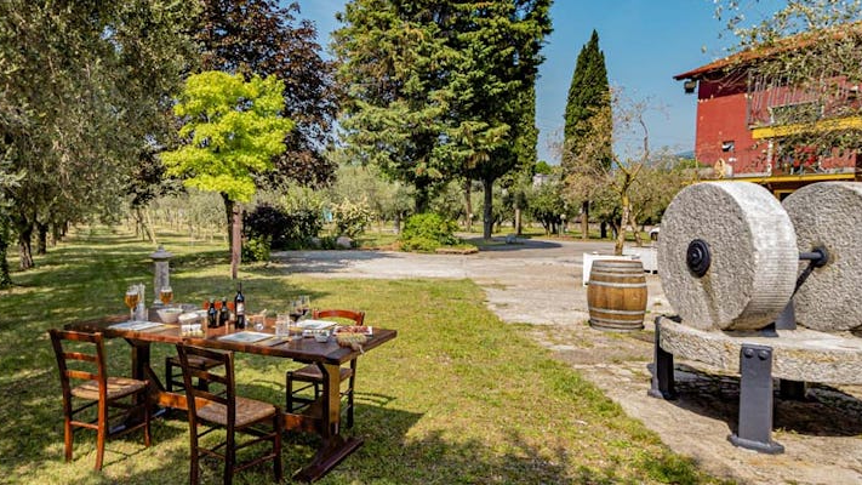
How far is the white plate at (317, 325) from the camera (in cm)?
478.5
